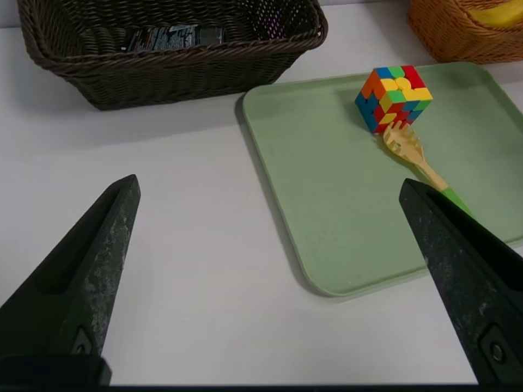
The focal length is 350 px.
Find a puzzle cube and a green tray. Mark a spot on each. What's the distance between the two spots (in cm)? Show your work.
Puzzle cube: at (393, 98), depth ≈ 39.0 cm
Green tray: at (335, 173), depth ≈ 39.9 cm
Gap in the image plane ≈ 10.4 cm
Depth gap = 39.9 − 39.0 = 0.9 cm
Straight-line distance = √(gap in the image plane² + depth gap²) = √(10.4² + 0.9²) = 10.4 cm
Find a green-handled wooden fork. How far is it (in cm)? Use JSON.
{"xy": [400, 139], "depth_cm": 42.6}
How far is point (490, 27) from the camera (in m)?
0.433
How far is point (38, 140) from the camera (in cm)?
37.4
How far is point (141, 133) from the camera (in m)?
0.395
